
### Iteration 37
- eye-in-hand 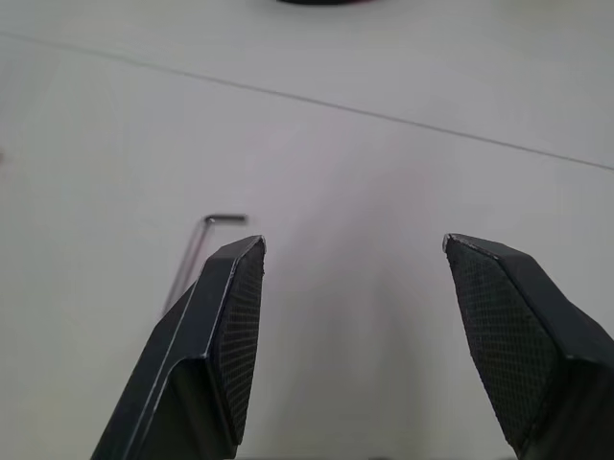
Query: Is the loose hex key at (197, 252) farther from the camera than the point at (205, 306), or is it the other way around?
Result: loose hex key at (197, 252)

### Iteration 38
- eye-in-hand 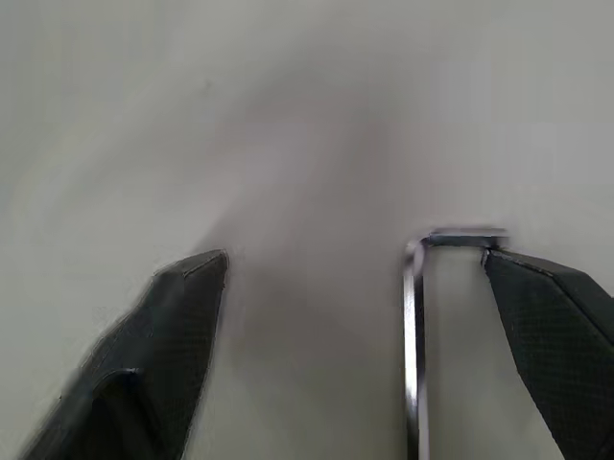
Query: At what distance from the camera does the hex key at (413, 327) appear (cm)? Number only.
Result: 9.5
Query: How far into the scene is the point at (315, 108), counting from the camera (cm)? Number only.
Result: 10.9
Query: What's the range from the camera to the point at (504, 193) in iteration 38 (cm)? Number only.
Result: 10.2
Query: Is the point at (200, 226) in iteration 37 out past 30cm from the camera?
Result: No
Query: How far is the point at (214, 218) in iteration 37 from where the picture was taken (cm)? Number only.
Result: 19.9
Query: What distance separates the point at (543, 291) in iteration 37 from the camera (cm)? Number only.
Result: 6.5
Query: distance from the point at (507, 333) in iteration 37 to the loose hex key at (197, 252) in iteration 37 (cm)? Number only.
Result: 14.6
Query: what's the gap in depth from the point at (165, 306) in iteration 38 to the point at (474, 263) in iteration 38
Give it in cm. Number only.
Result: 2.9
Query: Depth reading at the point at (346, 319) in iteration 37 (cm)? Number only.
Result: 14.5
